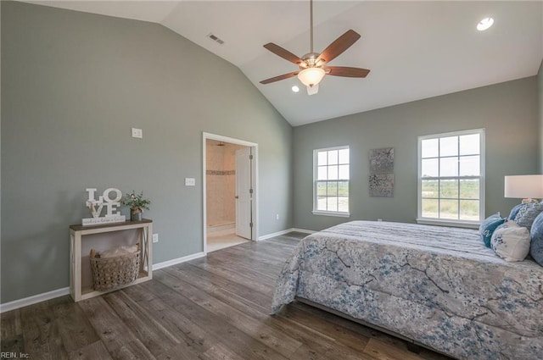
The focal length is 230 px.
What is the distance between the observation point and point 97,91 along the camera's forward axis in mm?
2787

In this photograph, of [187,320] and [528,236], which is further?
[187,320]

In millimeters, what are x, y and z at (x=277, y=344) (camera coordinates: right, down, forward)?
(48, 1251, 1726)

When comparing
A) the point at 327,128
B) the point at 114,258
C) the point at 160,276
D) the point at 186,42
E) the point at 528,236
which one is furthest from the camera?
the point at 327,128

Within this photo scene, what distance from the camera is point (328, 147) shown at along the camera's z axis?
17.3 ft

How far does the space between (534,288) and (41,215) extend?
4.12 meters

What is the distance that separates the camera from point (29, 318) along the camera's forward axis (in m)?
2.08

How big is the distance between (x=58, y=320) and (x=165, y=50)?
353 cm

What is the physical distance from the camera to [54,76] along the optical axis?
2.49 m

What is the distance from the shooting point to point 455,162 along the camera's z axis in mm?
3883

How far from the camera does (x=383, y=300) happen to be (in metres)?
1.75

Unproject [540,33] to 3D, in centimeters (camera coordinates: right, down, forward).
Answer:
(328, -179, 277)

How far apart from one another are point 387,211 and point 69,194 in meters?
4.95

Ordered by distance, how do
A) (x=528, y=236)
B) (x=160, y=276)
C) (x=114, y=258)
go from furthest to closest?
1. (x=160, y=276)
2. (x=114, y=258)
3. (x=528, y=236)

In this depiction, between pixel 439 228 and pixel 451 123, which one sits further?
pixel 451 123

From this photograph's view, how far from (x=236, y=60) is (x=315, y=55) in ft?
8.17

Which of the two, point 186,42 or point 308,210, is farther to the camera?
point 308,210

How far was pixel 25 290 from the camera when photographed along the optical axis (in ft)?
7.56

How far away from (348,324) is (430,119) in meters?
3.78

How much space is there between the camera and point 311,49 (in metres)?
2.37

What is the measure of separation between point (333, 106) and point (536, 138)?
10.2 feet

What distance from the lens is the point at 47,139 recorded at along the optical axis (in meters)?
2.45

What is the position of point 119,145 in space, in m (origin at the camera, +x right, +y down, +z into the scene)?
(-1.99, -0.45, 2.97)
